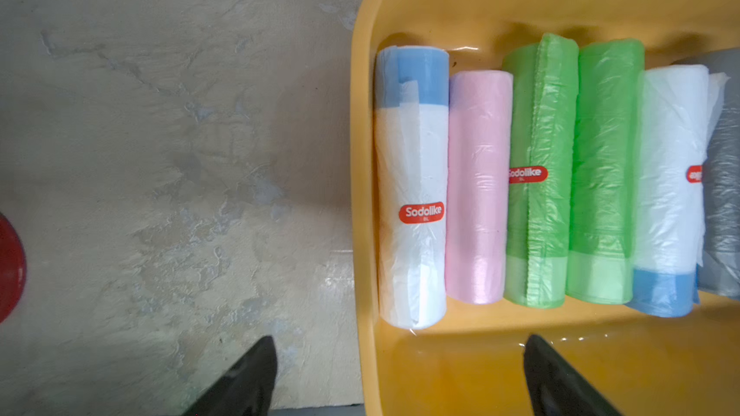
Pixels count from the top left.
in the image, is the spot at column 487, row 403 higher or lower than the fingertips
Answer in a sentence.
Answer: In the image, the spot at column 487, row 403 appears lower than the fingertips.
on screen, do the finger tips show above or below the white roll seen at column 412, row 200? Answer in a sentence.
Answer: The finger tips appear below the white roll seen at column 412, row 200 in the photo.
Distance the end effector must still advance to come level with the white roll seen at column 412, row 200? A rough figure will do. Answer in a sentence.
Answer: Counting only the direction the gripper points, the white roll seen at column 412, row 200 is ahead of the jaw tips by 3 in.
